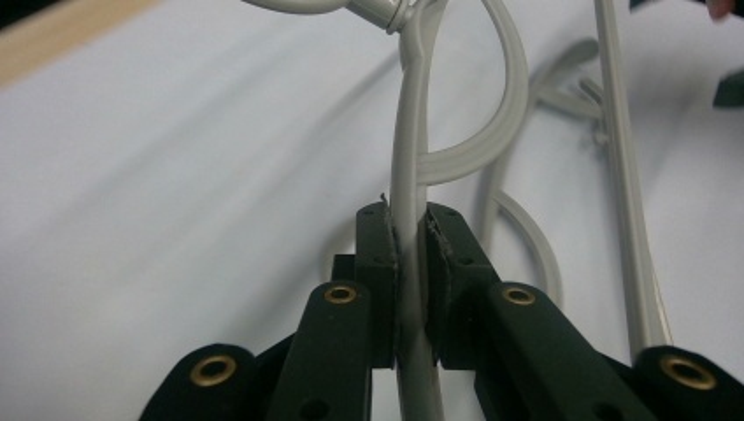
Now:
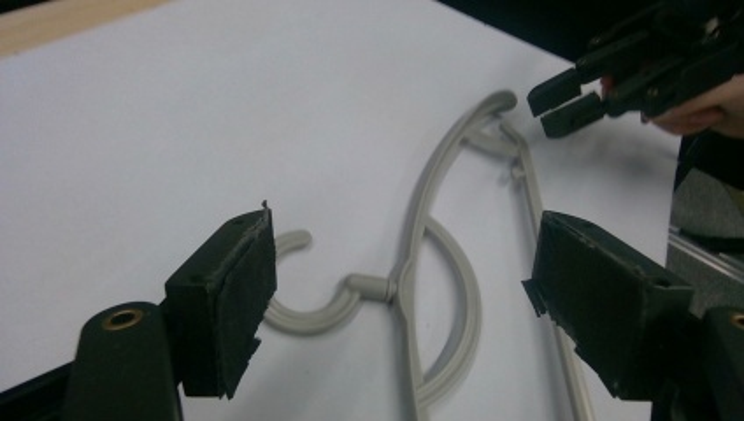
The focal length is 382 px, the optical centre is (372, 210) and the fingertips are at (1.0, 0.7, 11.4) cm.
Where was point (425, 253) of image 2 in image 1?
[499, 231]
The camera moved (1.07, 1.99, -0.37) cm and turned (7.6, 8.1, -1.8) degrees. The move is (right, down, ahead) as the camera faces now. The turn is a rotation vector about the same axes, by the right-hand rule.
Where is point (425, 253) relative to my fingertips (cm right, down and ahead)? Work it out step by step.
In image 1: (499, 231)
Lens distortion: small
Without the rotation = (499, 231) rotated by (-7.6, -8.1, 1.8) degrees = (441, 284)
Disparity in y = 284 - 253 = 31 px
Pixels from centre = 284 - 210 = 74 px
Depth = (focal length · move down - pixels from centre · move ahead) / disparity = (382 · 1.99 - 74 · (-0.37)) / 31 = (760.18 - (-27.38)) / 31 = 787.56 / 31 = 25.4 cm
Right of the camera = (x - centre x) · depth / focal length = (425 - 372) · 25.4 / 382 = 3.5 cm
Down from the camera = (y - centre y) · depth / focal length = (253 - 210) · 25.4 / 382 = 2.9 cm
From the fingertips = (right, down, depth) - fingertips = (3.5, 2.9, 25.4) - (1.0, 0.7, 11.4) = (2.5, 2.2, 14.0) cm
Would closing now pinch that exact spot? no
